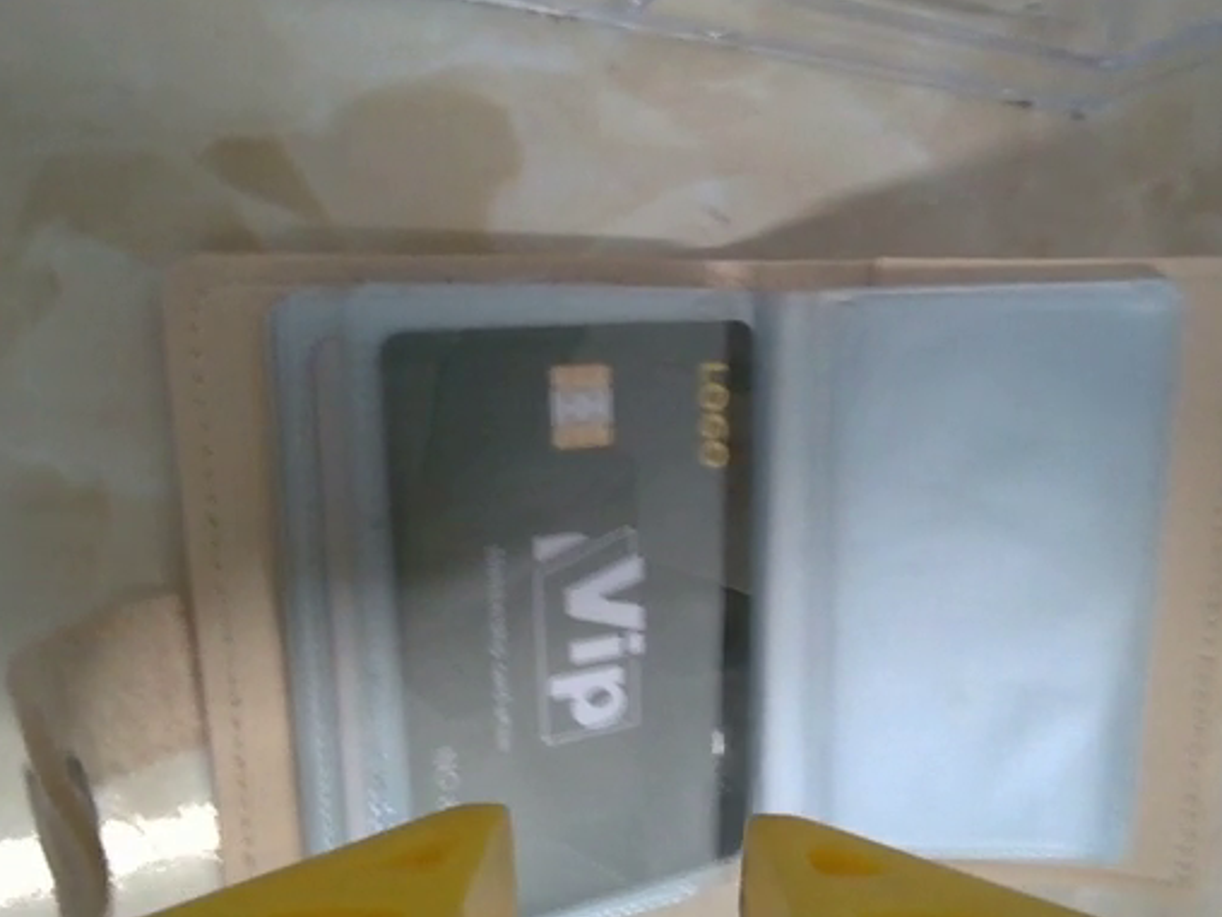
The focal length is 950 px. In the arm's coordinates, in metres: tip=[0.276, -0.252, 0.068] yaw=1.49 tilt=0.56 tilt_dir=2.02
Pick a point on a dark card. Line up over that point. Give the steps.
Dark card: pixel (554, 624)
Spot straight below the gripper: (476, 703)
Offset right in the picture ≈ 0.011 m
Offset up in the picture ≈ 0.010 m
Picture right, in the arm's axes = (cos(yaw), sin(yaw)) = (cos(1.49), sin(1.49)) = (0.081, 0.997)
Picture up, in the arm's axes = (-sin(yaw), cos(yaw)) = (-0.997, 0.081)
Move = offset right × picture right + offset up × picture up = 0.011 × (0.081, 0.997) + 0.010 × (-0.997, 0.081) = (-0.009, 0.012) m
Goal = tip + move = (0.276, -0.252) + (-0.009, 0.012) = (0.267, -0.240) m
Length of the move = √((-0.009)² + 0.012²) = 0.015 m
Lined up to begin with (within 0.02 m)? 0.015 < 0.02, so yes
